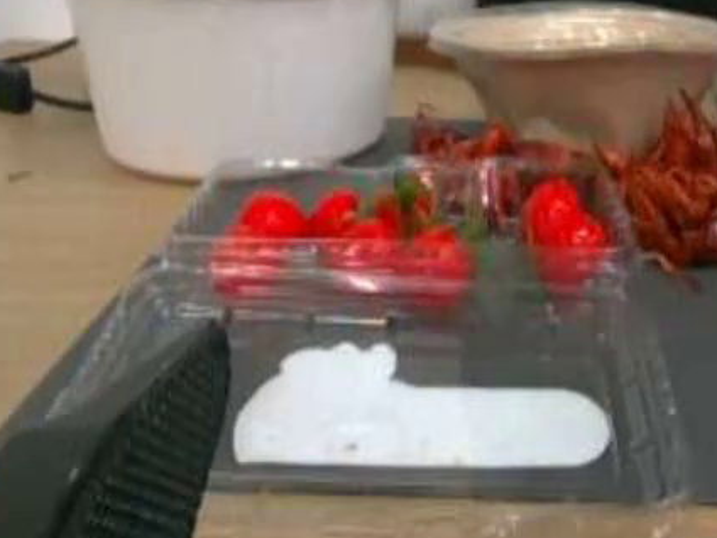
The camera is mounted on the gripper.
- Work out how much farther pixel column 200, row 26 lies from the camera than pixel column 498, row 376 does.
- 6.7 in
- What distance is pixel column 371, row 2 from the camera at?
- 19.4 in
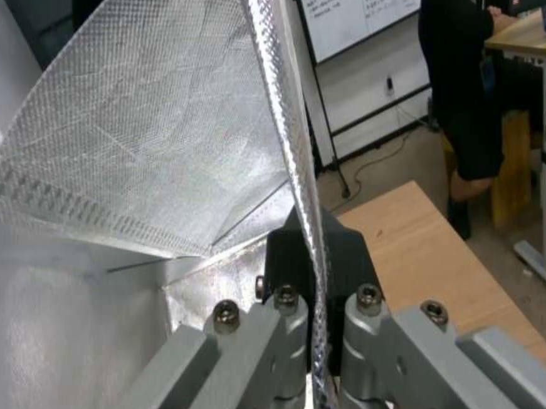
- Work out how much farther pixel column 351, row 155 lies from the camera than pixel column 402, row 15 does.
- 24.3 in
- What distance is pixel column 387, row 269 from the camera at?
- 21.6 in
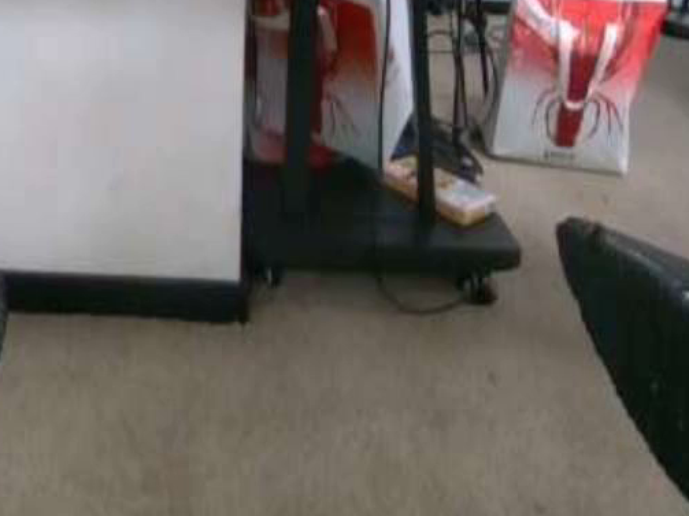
- Work out how much farther pixel column 96, row 190 lies from the camera than pixel column 93, row 470 does.
- 6.0 in
- What distance is pixel column 551, row 141 from the camera at?
- 60.8 in
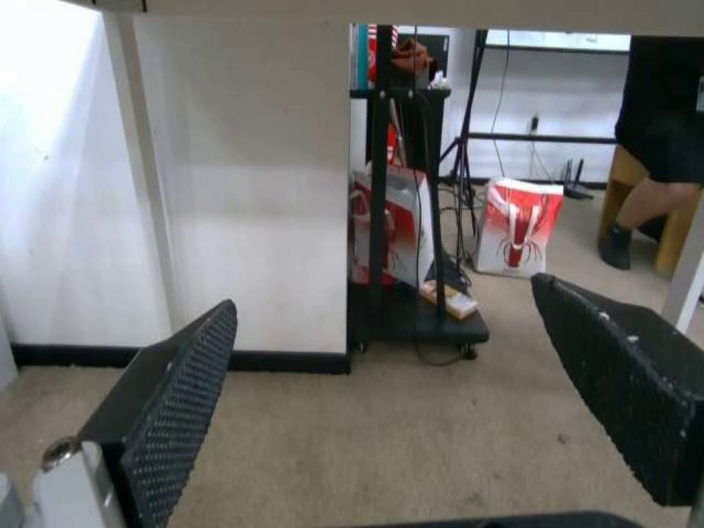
- Work out how much farther pixel column 567, row 207 lies from the camera than pixel column 342, row 211 does.
- 63.8 in
- What distance is pixel column 427, row 305 from the camera at?
- 44.9 in
